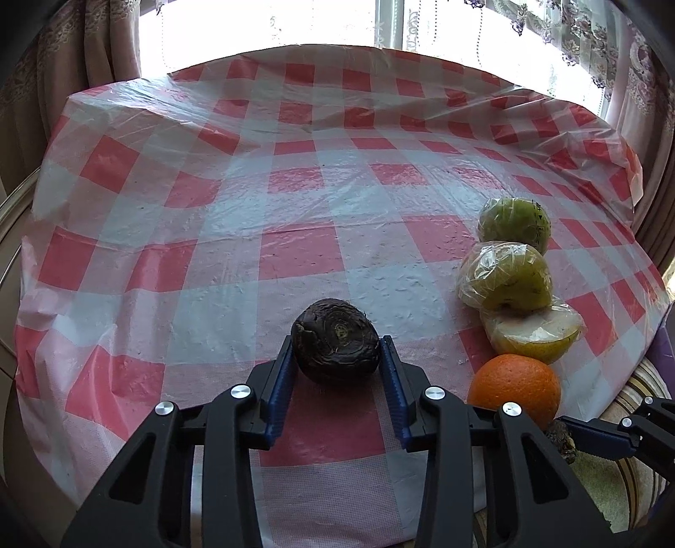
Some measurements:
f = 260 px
Query: Confirm or deny: the dark brown round fruit at (336, 346) is wider than 50 mm. Reply YES or NO.
Result: NO
Query: Range to the checked table at (211, 211) in millimeters? A rough figure will do.
Result: 220 mm
Query: Estimate the camera's range to the dark brown round fruit at (336, 346). (Unit: millimeters) A rough figure will do.
Result: 107 mm
